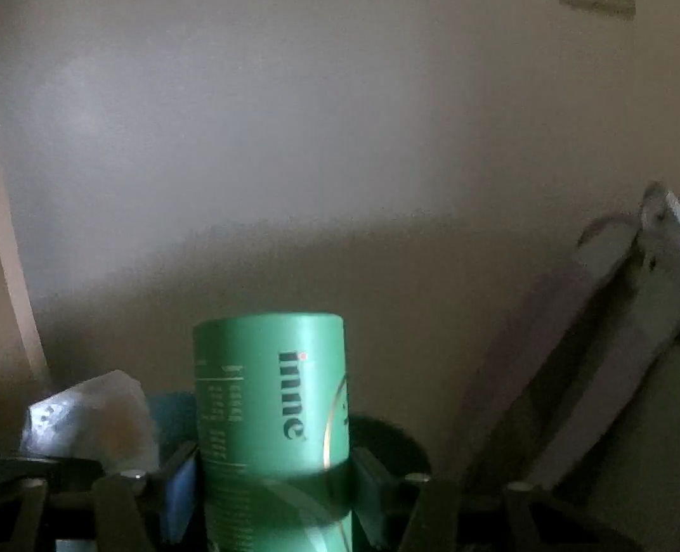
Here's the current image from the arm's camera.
- Which one is farther, camera-wise: pixel (x=564, y=300) or pixel (x=438, y=258)?
- pixel (x=438, y=258)
- Of pixel (x=611, y=506) and pixel (x=526, y=426), which sits deeper in the scene?
- pixel (x=526, y=426)
- How far is pixel (x=419, y=16) from where the picture was taken in cm?
- about 40 centimeters
- What is the distance between the camera and pixel (x=477, y=293) in cm?
- about 47 centimeters
- From this vantage point, how far off is pixel (x=606, y=97) in cm?
- about 38 centimeters
